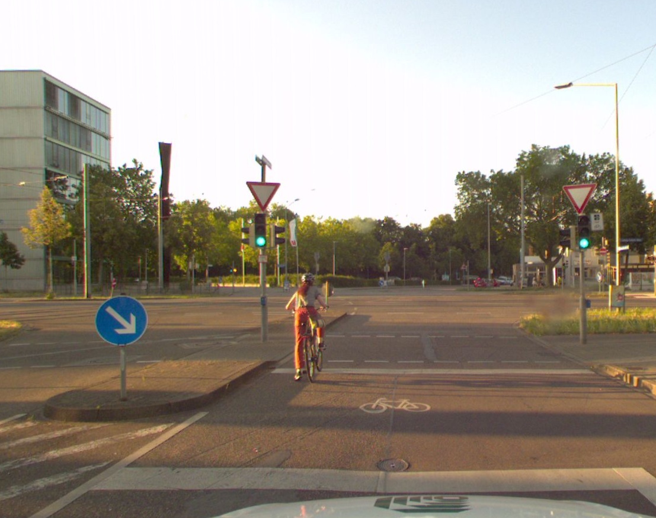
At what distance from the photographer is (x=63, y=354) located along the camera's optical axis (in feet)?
47.5

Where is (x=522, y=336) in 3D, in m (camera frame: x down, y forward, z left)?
(2.15, 15.51, -5.55)

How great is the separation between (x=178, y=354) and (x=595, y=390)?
344 inches

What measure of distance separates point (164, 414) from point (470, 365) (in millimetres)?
5615

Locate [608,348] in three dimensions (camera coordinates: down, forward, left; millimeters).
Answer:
(1993, 12100, -6371)

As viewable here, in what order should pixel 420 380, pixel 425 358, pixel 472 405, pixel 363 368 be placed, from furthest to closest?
pixel 425 358 → pixel 363 368 → pixel 420 380 → pixel 472 405

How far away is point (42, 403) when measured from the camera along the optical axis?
26.9 feet

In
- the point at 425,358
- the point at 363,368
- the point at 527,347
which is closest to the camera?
the point at 363,368

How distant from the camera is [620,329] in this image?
1533cm

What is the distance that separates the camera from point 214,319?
23.3 meters

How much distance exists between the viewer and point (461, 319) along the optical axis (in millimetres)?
21372

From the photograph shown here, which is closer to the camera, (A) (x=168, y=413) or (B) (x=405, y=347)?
(A) (x=168, y=413)

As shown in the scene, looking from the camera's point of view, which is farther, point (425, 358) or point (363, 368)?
point (425, 358)

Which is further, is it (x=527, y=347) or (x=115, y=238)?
(x=115, y=238)

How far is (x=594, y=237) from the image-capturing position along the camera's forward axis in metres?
61.0

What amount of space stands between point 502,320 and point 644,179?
1746 inches

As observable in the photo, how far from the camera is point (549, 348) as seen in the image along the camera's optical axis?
505 inches

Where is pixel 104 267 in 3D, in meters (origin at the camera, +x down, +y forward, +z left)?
(1.10, 76.67, 27.03)

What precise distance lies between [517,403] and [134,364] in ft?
25.4

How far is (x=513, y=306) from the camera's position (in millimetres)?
27453

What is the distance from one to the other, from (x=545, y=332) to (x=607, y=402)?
922 centimetres

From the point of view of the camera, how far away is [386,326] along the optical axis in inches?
731

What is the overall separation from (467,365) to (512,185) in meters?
58.0
